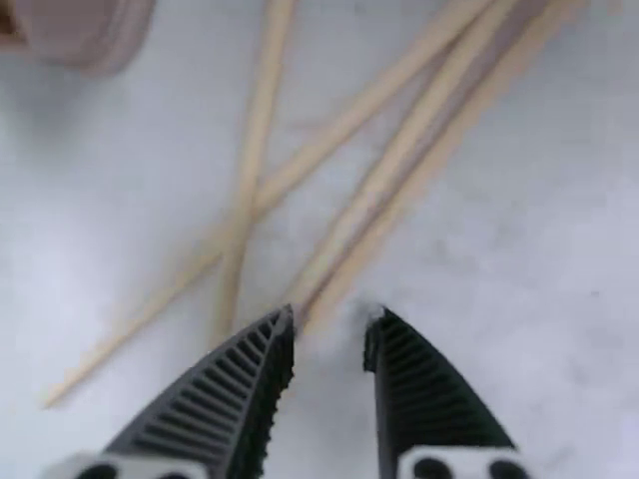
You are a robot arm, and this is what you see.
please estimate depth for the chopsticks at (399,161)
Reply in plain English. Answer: It's roughly 11.3 cm from the lens.
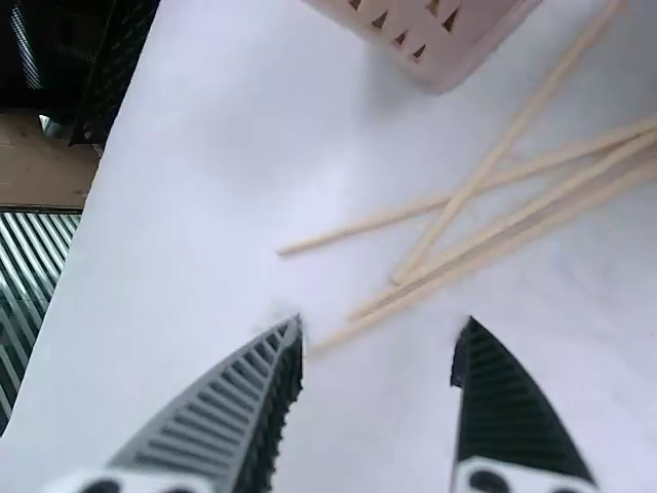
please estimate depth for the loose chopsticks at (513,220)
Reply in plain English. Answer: It's roughly 19.6 cm from the lens.
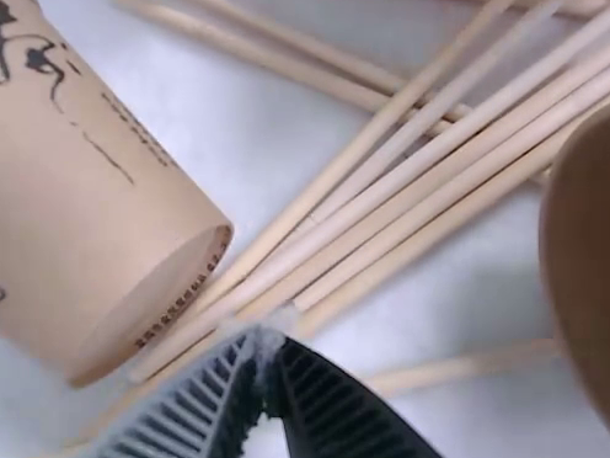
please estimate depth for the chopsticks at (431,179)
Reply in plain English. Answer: It's roughly 14.6 cm from the lens.
